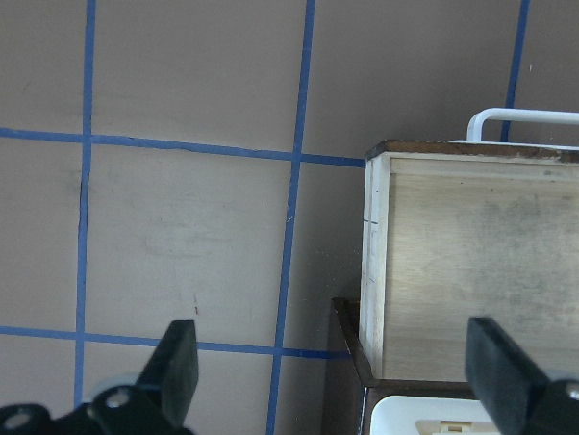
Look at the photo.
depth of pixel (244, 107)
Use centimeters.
51 centimeters
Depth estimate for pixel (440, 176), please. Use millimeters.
413 millimeters
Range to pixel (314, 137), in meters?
0.52 meters
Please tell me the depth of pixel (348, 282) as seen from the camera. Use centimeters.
54 centimeters
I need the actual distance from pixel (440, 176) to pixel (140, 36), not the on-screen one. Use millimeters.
357 millimeters
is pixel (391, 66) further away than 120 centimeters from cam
nope
